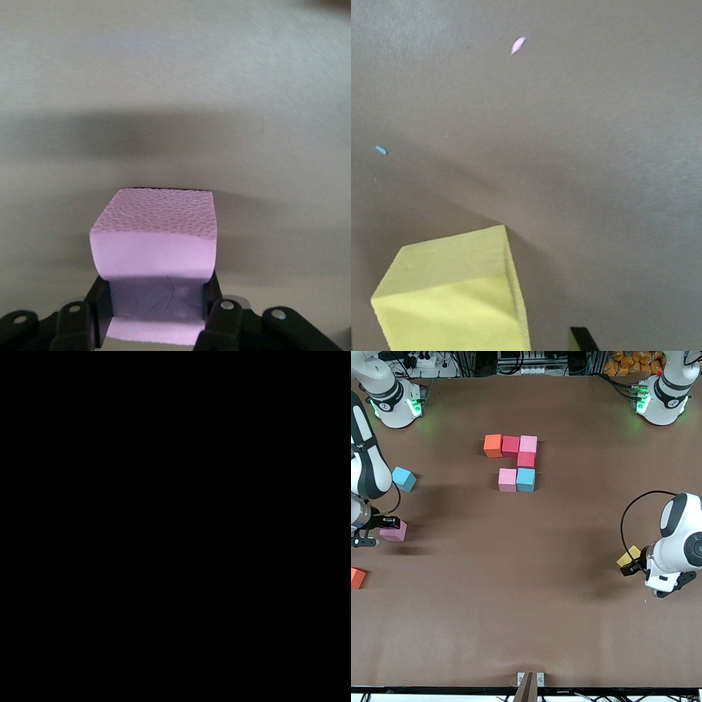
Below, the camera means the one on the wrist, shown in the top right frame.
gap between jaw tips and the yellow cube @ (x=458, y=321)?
About 1cm

